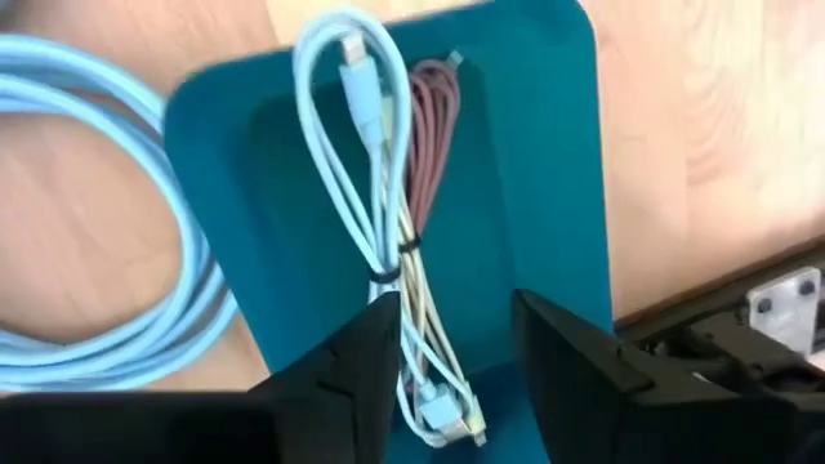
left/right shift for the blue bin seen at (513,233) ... right 0.040 metres
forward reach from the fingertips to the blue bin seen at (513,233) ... 0.104 metres
